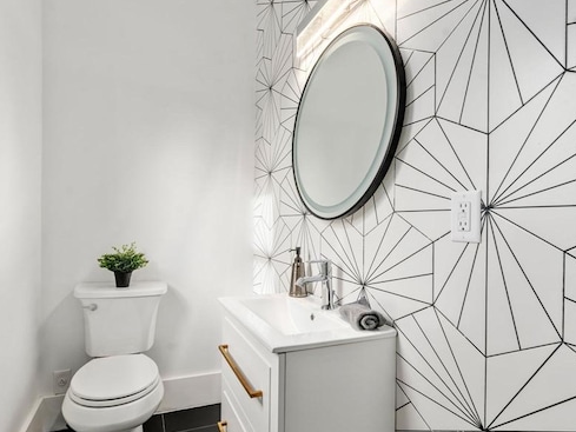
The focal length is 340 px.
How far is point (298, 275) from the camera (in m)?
1.523
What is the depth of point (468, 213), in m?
0.833
